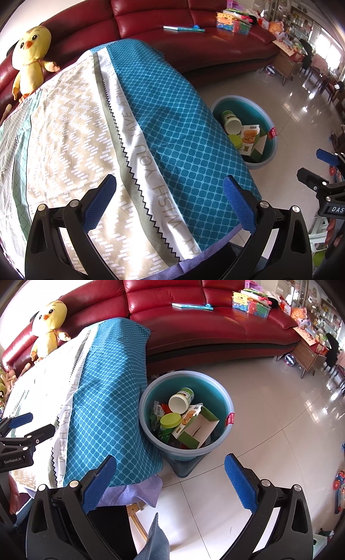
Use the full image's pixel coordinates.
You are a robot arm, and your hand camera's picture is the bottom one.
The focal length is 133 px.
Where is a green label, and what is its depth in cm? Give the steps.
Location: (181, 401)
Edges: (172, 395), (190, 404)
Span in pixels = sqrt((190 - 172)^2 + (404 - 395)^2) = 20 px
Physical span ≈ 5.1 cm
Depth = focal length * physical span / span in pixels = 133 * 5.1 / 20 = 33.9 cm
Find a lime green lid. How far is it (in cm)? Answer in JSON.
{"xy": [171, 420], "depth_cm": 33.4}
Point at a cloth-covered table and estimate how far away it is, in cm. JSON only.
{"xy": [103, 400], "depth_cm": 23.8}
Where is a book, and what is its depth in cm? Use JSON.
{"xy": [192, 306], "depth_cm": 71.1}
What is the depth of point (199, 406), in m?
0.299
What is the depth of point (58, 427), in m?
0.220
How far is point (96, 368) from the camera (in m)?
0.304
